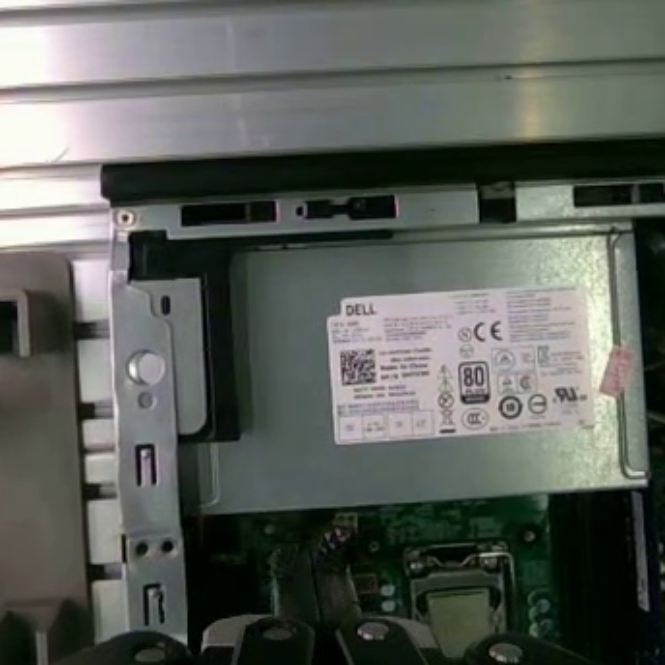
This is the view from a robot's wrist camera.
1. More than 8 cm wide: is that true of the small pale sticker at [464, 362]? (yes/no)
no
2. Can you estimate how long the small pale sticker at [464, 362] is? No need to be exact.
8 cm
